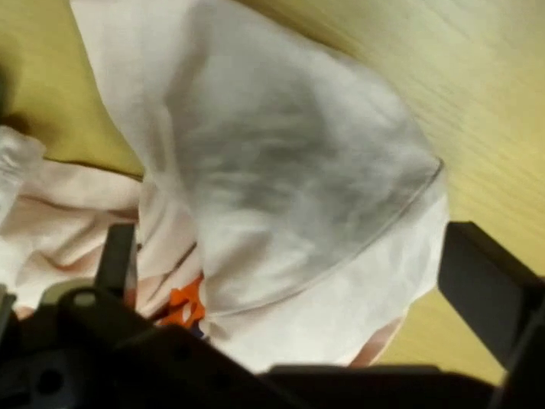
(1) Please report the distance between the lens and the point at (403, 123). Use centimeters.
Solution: Estimated at 23 centimeters.
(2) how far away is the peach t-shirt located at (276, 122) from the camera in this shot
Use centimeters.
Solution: Its depth is about 22 centimeters.
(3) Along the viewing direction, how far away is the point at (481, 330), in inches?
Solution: About 6 inches from the camera.
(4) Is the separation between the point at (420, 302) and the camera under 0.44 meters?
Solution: Yes.
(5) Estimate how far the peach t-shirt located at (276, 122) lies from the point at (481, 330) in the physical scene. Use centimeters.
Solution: I'd say 10 centimeters.
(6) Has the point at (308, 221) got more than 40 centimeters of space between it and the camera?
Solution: No.
